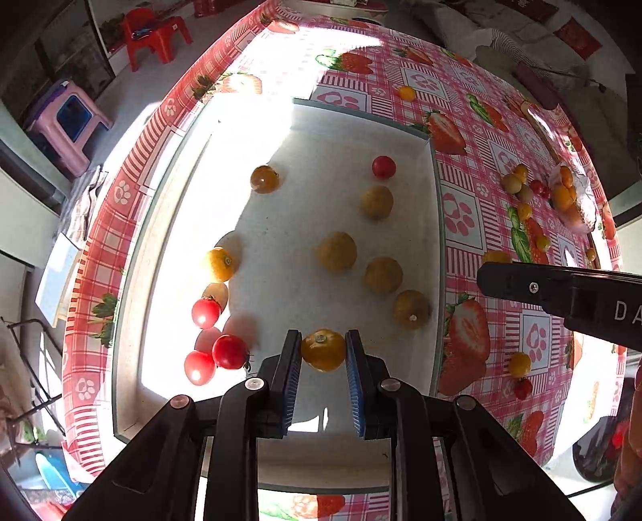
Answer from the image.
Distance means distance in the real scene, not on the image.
How far is the point at (292, 95) from the point at (486, 400)?
Answer: approx. 373 mm
What is the distance between the point at (371, 221) and the point at (479, 249), measured point to point?
Answer: approx. 117 mm
Can you measure the point at (336, 209) to the point at (153, 319)?
Answer: approx. 164 mm
Judge whether the point at (292, 95) lies more than 500 mm away from the camera.
Answer: no
